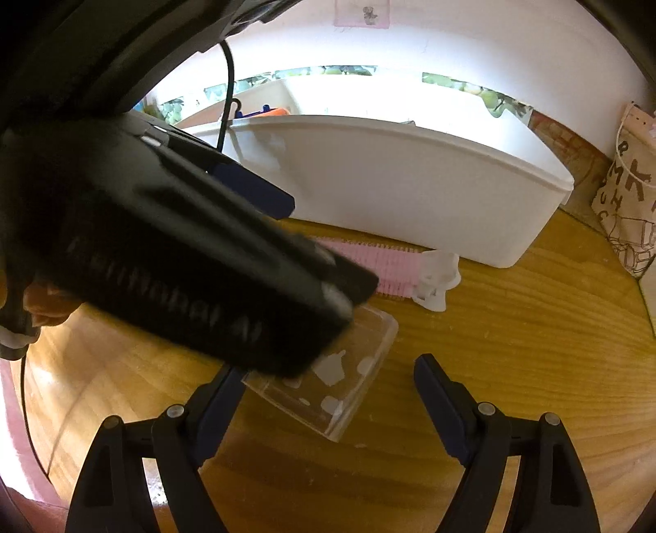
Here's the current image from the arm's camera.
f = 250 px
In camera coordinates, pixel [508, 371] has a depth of 11.4 cm.
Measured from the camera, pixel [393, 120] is 28.5 cm away.
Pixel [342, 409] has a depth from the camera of 11.1 cm.
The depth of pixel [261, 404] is 11.4 cm.
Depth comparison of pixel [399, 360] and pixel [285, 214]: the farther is pixel [285, 214].
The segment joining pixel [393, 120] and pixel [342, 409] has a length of 34.7 cm.
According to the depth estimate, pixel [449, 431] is 7.2 cm from the camera.
